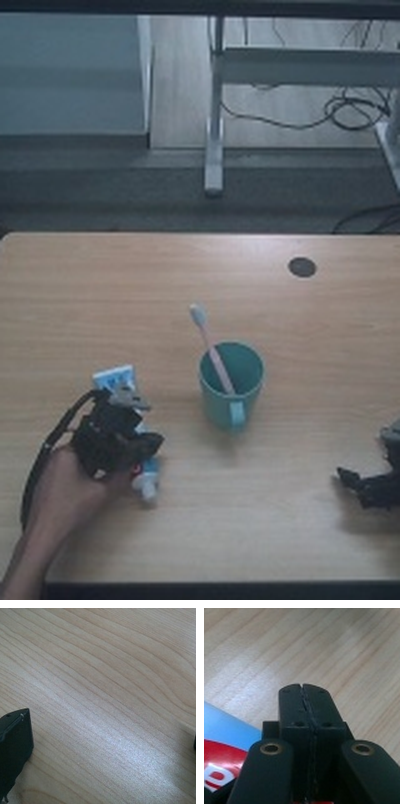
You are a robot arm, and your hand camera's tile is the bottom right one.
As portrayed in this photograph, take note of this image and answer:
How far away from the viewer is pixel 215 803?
6.1cm

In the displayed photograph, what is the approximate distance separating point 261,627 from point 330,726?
0.090 m

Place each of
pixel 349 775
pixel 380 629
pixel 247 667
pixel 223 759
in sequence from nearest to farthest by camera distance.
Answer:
pixel 349 775 → pixel 223 759 → pixel 247 667 → pixel 380 629

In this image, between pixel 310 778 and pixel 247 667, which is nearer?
pixel 310 778

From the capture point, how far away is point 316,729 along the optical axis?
0.082 meters

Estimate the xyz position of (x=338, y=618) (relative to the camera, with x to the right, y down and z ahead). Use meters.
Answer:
(0.021, -0.053, 0.166)

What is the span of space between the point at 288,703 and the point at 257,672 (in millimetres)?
52

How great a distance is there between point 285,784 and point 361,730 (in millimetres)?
92

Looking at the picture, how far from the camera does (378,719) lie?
0.151 metres

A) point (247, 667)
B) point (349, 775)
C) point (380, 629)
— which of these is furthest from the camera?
point (380, 629)

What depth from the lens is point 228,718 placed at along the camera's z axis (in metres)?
0.109

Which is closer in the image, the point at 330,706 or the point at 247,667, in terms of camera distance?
the point at 330,706

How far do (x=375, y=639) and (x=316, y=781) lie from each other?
11.2 cm

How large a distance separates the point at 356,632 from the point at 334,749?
4.06 inches

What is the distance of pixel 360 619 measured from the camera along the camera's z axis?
0.170 m

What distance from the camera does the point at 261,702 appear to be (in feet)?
0.455

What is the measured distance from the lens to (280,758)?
0.072 meters

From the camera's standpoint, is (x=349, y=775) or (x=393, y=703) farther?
(x=393, y=703)

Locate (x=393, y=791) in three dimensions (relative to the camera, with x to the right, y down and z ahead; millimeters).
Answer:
(20, 19, 61)

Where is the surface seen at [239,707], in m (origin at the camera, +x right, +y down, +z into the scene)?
(-0.032, 0.001, 0.135)

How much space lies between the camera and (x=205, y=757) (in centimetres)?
9.3

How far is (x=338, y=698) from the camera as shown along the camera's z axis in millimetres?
149

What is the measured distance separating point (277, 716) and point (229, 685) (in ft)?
0.095
